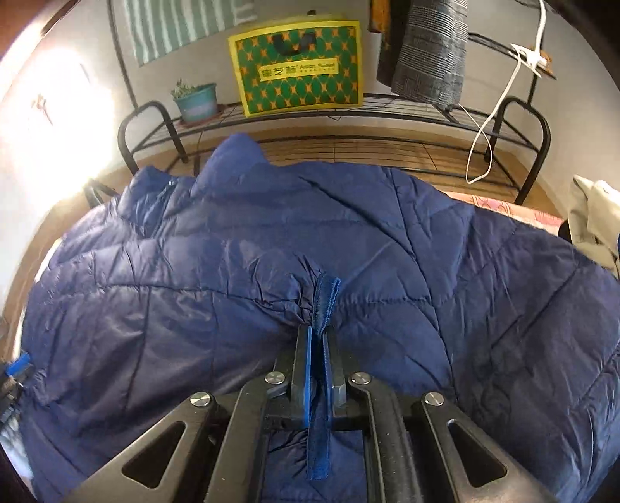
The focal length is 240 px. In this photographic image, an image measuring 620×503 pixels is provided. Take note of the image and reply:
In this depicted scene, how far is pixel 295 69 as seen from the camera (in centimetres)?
45.3

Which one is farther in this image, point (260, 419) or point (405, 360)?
point (405, 360)

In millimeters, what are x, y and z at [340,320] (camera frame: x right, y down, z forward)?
(15, 28, 127)

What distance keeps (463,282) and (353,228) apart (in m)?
0.080

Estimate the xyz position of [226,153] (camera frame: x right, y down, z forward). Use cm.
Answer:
(-8.8, -11.8, 21.5)

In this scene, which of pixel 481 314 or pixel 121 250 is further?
pixel 121 250

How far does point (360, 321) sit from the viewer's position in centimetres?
12.5

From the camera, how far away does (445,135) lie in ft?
2.762

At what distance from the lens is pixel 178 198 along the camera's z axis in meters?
0.202

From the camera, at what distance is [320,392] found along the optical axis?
0.104 meters

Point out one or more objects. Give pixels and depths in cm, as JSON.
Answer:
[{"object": "potted plant", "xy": [195, 101], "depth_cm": 56.5}, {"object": "metal rack", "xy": [387, 115], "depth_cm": 53.8}, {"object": "green-and-yellow bag", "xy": [298, 65], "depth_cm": 44.5}]

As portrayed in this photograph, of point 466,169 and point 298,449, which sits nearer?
point 298,449

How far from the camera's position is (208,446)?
48 millimetres

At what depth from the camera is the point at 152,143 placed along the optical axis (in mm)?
648

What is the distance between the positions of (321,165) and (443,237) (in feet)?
0.376

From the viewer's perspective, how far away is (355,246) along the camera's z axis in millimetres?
149

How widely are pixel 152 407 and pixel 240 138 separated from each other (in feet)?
0.836

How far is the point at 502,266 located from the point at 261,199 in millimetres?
183
